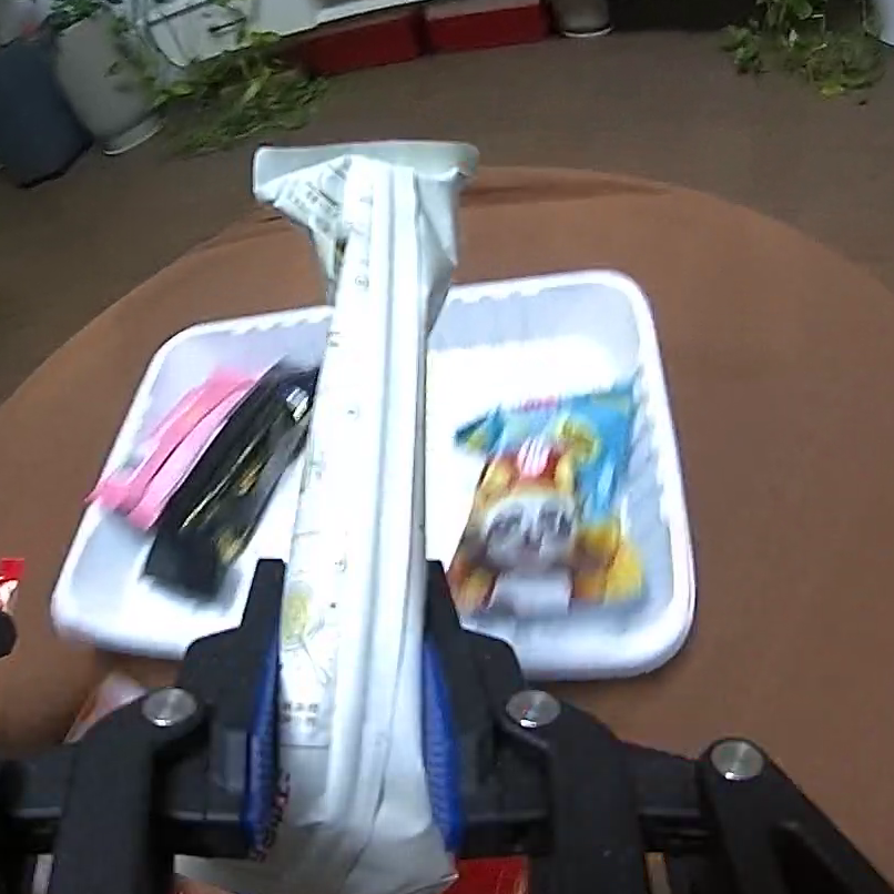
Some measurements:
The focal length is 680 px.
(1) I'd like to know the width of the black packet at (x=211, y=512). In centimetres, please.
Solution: About 3.8 cm
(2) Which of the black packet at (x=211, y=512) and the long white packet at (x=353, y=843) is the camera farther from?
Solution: The black packet
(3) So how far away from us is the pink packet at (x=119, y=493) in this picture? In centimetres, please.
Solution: About 32.1 cm
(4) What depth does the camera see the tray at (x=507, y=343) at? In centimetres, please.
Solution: About 33.9 cm
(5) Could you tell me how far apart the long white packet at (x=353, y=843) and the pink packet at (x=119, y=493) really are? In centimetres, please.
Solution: About 26.8 cm
